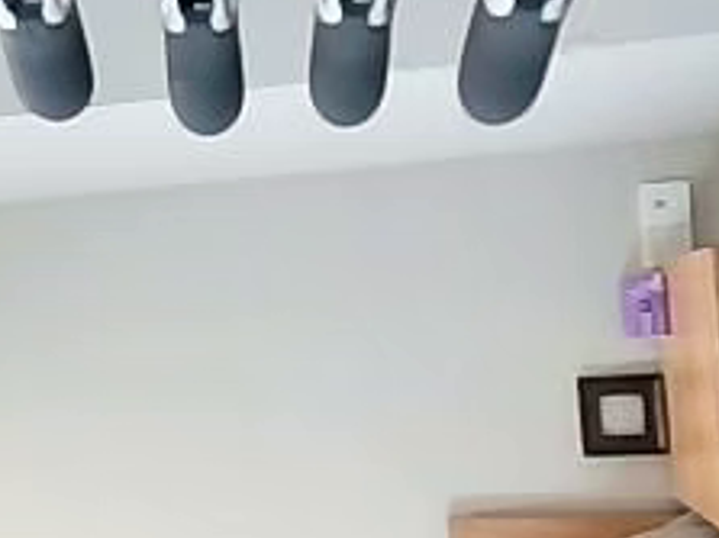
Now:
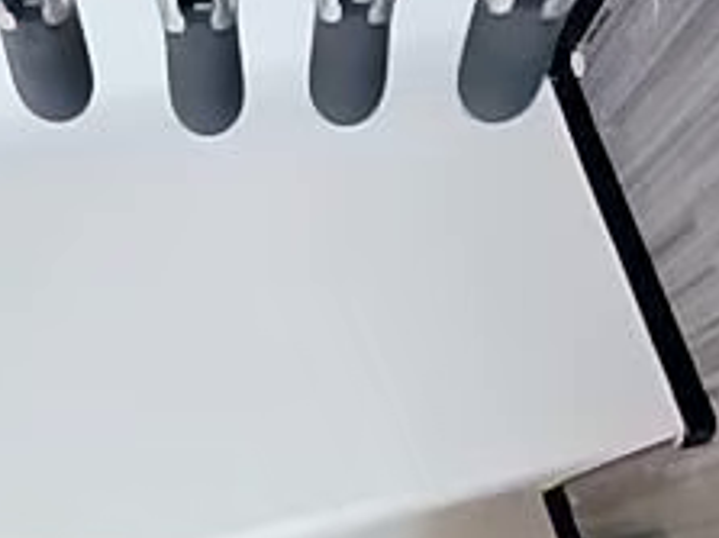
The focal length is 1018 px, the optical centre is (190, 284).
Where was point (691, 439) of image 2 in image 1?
out of view
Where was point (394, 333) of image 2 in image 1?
out of view
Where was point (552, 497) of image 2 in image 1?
out of view
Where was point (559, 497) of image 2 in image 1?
out of view
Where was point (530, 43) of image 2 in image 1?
on the gripper
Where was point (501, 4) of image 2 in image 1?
on the gripper
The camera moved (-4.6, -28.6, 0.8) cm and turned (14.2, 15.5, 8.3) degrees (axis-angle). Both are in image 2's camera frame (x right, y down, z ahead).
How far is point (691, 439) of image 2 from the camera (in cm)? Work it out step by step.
Same point in image 1: out of view, so can't triangulate
Depth by eye ~ 128.1 cm
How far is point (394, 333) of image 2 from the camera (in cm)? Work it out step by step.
Same point in image 1: out of view, so can't triangulate
Depth by eye ~ 127.6 cm
